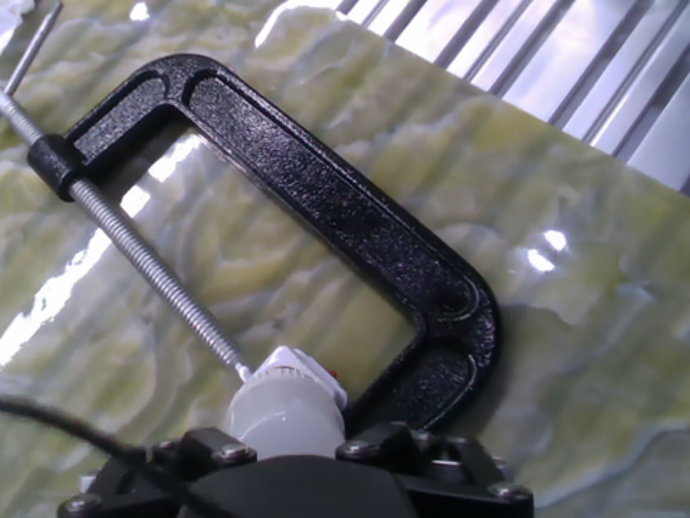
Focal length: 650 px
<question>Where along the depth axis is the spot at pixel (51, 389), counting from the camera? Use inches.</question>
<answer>Around 14.9 in</answer>
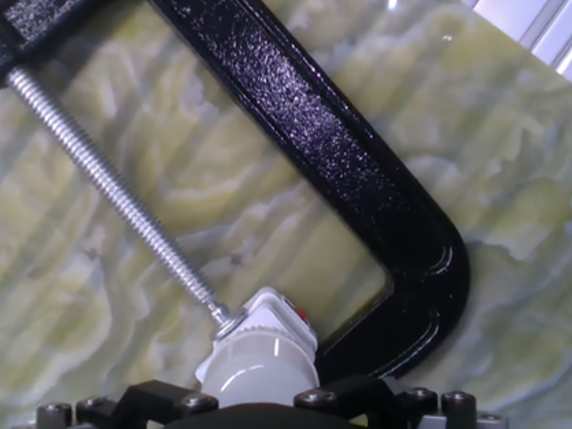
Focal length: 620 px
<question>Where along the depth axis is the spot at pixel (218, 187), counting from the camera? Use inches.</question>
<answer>Around 13.6 in</answer>
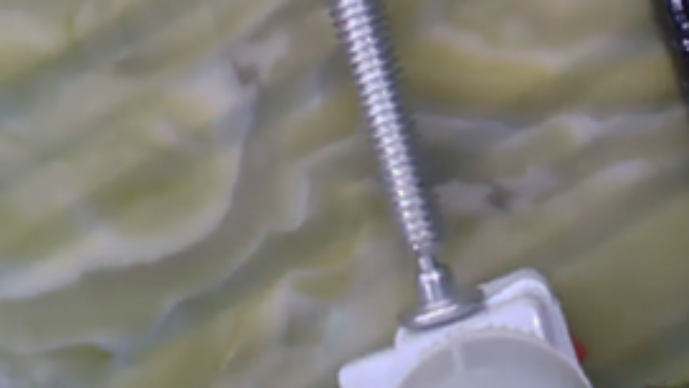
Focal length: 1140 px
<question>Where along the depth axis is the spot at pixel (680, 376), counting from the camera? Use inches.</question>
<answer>Around 12.8 in</answer>
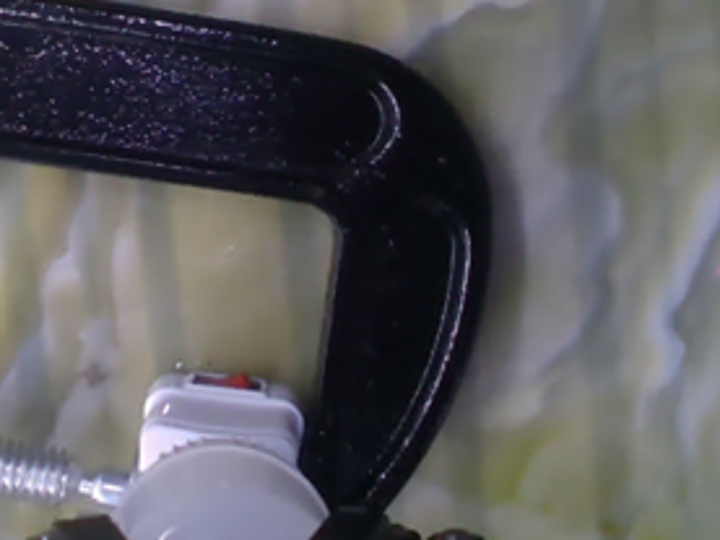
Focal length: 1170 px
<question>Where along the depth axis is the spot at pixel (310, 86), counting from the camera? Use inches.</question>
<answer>Around 12.1 in</answer>
